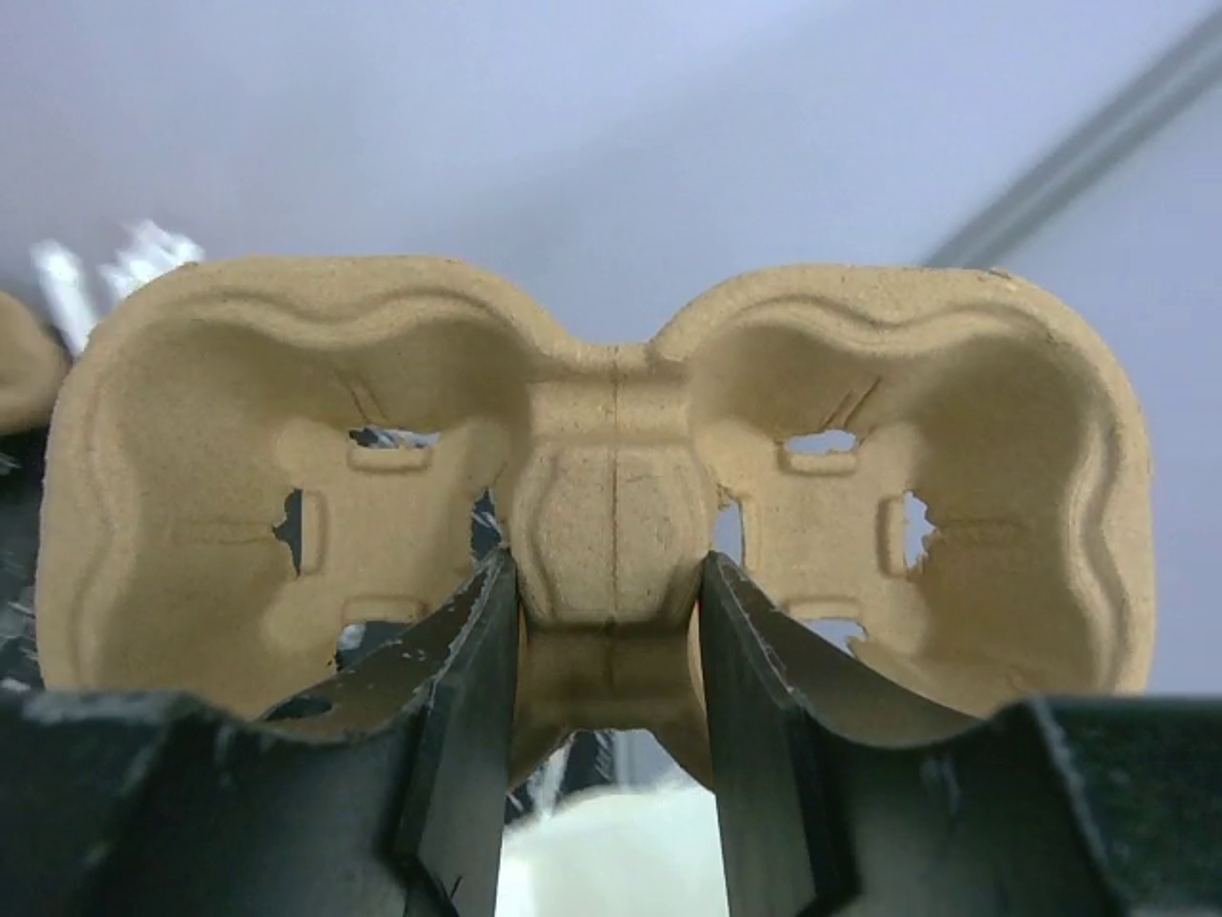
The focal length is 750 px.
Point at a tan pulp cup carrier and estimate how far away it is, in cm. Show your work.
Location: (214, 400)
Opposite edges: (44, 507), (1150, 532)
Apparent size = √((1150 - 44)² + (532 - 507)²) = 1106 px
Real size ≈ 21.3 cm
Distance from the camera = focal length · real size / apparent size = 750 · 21.3 / 1106 = 14.4 cm
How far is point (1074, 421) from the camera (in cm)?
15.3
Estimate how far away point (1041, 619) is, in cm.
15.4
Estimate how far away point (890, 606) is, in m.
0.178
